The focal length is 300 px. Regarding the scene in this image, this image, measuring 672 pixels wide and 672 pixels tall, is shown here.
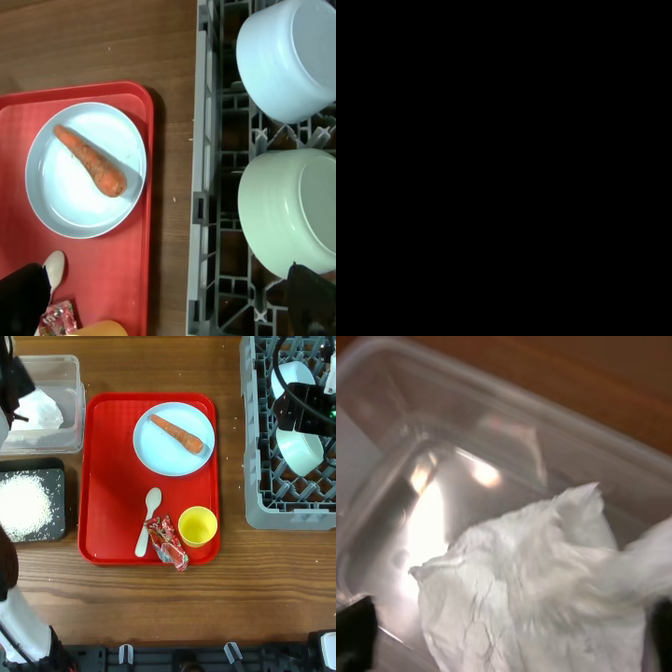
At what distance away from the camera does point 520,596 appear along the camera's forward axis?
221 millimetres

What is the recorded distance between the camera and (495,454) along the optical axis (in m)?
0.274

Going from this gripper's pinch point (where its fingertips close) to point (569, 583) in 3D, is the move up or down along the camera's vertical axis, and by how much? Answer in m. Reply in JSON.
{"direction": "down", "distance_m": 0.022}

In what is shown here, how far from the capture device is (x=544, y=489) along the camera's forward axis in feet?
0.874

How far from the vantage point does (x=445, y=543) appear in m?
0.258

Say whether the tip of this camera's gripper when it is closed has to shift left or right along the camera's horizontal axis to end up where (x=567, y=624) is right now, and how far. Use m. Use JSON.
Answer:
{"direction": "right", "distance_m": 0.043}

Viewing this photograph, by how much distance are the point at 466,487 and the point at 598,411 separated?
0.495 feet

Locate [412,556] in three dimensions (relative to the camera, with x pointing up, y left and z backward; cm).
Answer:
(-4.4, 7.7, -25.6)

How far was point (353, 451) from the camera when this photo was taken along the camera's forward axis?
0.762 ft

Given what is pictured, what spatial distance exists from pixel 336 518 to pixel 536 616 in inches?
7.24

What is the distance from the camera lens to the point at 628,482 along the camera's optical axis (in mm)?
195

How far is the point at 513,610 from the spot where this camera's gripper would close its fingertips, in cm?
13.3

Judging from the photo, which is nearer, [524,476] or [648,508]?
[648,508]

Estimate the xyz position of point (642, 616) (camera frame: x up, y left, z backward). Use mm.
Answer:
(-82, -101, -215)

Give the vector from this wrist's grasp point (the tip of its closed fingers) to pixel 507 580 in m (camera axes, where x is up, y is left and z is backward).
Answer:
(-0.022, 0.001, -0.127)

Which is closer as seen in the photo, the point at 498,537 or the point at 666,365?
the point at 498,537

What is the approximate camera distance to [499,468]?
276 millimetres

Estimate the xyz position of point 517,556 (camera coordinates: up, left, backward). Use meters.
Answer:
(-0.039, -0.010, -0.222)

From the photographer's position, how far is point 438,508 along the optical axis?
0.268 meters

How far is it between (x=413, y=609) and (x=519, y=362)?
0.262m

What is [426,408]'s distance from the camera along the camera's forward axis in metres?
0.259

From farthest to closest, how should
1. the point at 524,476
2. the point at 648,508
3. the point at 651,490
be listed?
the point at 524,476 → the point at 648,508 → the point at 651,490

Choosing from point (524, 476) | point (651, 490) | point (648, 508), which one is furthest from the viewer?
point (524, 476)

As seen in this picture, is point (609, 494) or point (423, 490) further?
point (423, 490)

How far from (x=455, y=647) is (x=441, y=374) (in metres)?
0.187

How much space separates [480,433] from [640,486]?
0.442 feet

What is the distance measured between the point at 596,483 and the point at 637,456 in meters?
0.048
